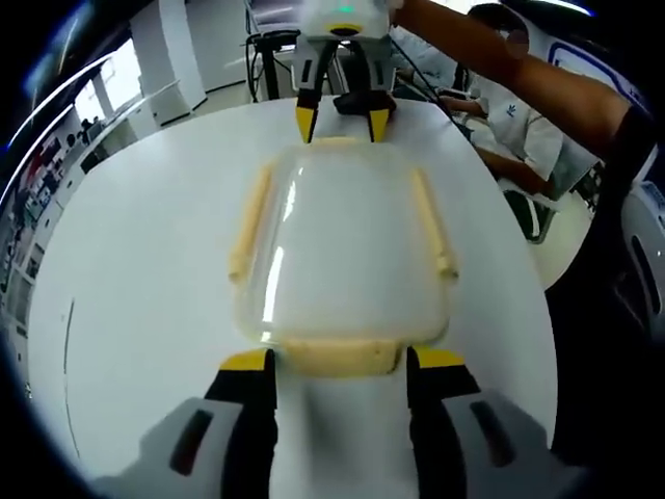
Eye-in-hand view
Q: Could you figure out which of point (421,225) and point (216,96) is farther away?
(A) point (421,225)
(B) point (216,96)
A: (B)
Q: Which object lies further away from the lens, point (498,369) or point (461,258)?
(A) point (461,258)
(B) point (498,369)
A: (A)
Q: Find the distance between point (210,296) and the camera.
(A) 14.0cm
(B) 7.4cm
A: (A)
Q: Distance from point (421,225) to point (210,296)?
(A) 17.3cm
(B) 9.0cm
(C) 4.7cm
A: (A)
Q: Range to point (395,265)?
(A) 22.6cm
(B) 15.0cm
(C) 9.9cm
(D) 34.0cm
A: (B)
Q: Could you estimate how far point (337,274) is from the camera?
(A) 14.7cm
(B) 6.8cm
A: (A)
